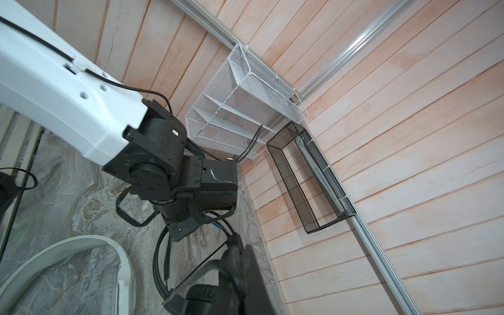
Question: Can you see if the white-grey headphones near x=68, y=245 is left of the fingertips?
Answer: yes

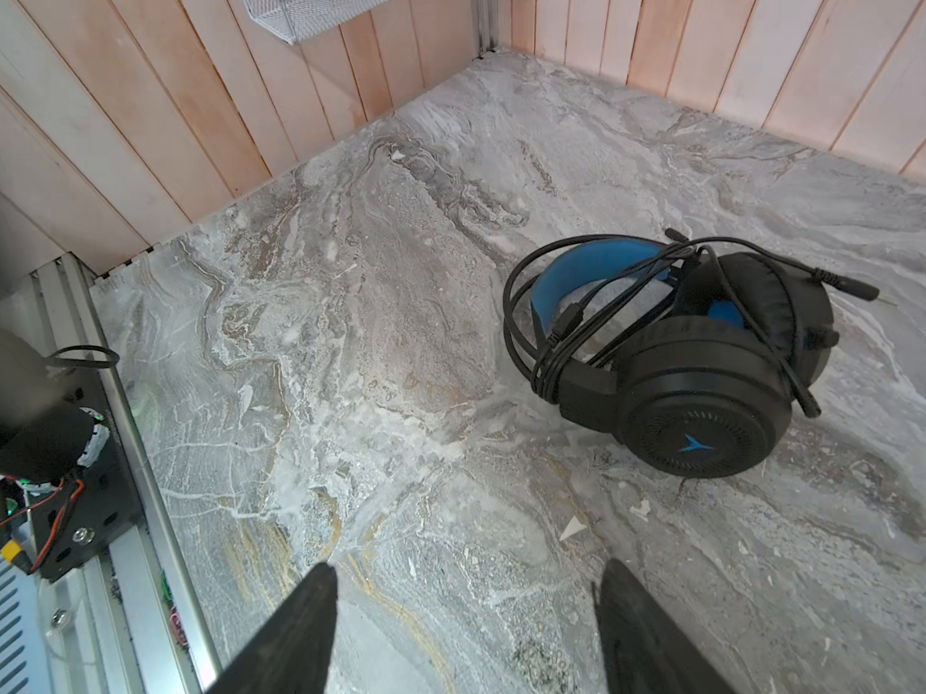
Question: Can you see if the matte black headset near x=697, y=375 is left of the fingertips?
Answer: no

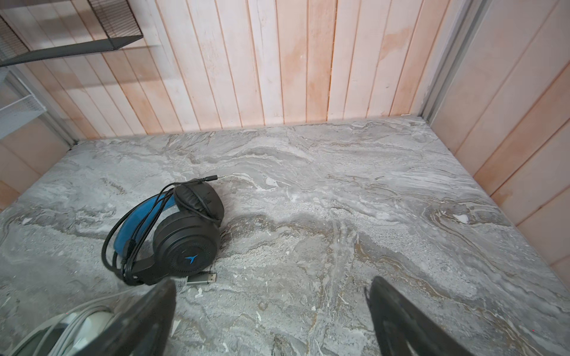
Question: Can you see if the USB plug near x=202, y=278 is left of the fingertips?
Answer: yes

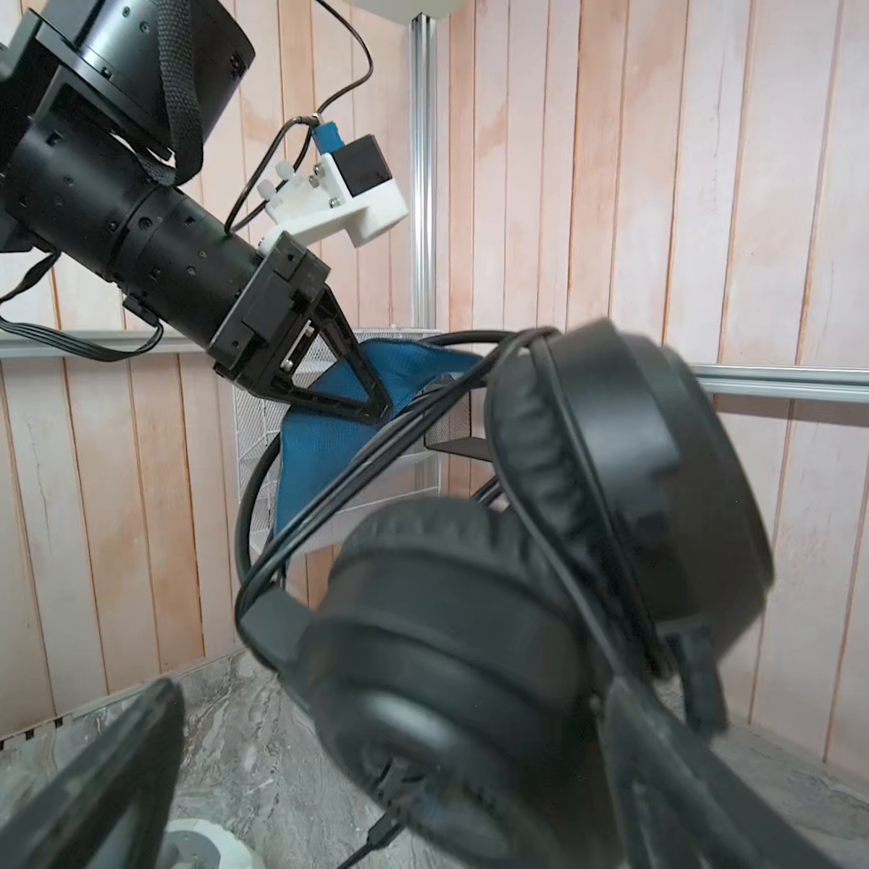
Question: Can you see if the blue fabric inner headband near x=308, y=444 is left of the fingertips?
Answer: yes

